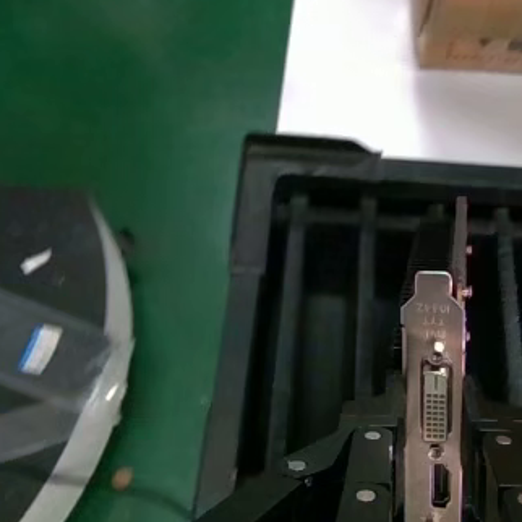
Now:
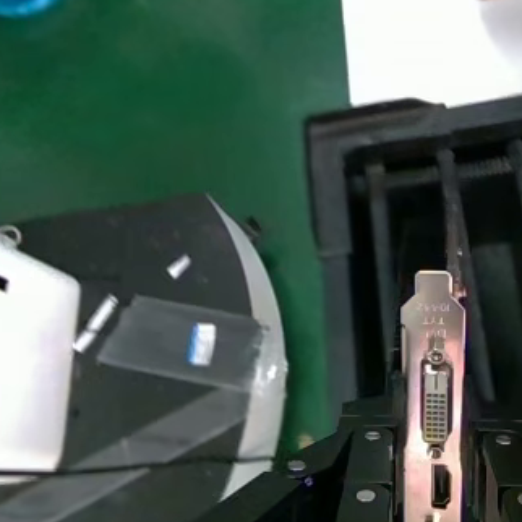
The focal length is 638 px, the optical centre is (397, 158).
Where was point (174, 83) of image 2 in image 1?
[76, 72]
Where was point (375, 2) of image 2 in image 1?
[320, 46]
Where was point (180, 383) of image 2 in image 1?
[2, 388]
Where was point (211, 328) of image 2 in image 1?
[55, 334]
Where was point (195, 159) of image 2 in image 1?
[78, 155]
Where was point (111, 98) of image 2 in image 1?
[2, 69]
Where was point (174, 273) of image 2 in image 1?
[29, 267]
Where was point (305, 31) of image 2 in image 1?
[227, 56]
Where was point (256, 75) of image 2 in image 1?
[167, 86]
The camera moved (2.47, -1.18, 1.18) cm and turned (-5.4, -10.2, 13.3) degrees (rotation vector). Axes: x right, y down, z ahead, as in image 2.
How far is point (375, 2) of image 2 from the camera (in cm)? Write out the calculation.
Match in image 1: (320, 46)
Lens distortion: small
Without the rotation = (320, 46) rotated by (5.4, 10.2, -13.3) degrees = (402, -8)
Shift in x = 402 - 375 = 27 px
Pixels from centre = 402 - 397 = 5 px
Depth = (focal length · move right - pixels from centre · move ahead) / shift = (638 · 2.47 - 5 · 1.18) / 27 = (1575.86 - 5.9) / 27 = 1569.96 / 27 = 58.1 cm
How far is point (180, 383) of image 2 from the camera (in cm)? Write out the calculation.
Match in image 1: (2, 388)
Lens distortion: too large to triangulate
Depth ≈ 88.4 cm
